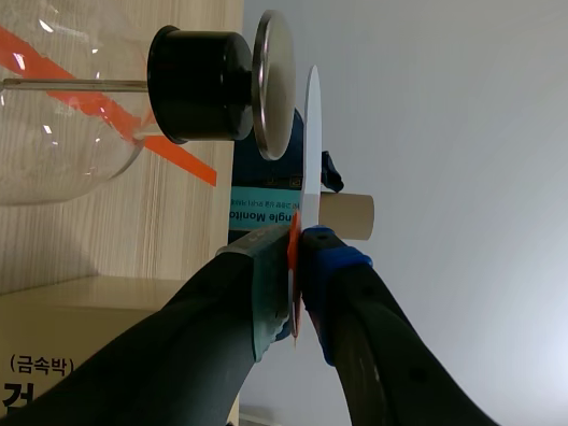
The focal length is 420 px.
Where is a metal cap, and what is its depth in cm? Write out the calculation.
Pixel: (273, 51)
Edges: (273, 11), (273, 159)
Span in the image = 159 - 11 = 148 px
Physical span ≈ 5.0 cm
Distance = focal length × physical span / span in the image = 420 × 5.0 / 148 = 14.2 cm
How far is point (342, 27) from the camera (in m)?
1.035
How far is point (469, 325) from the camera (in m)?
1.588
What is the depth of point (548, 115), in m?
1.107
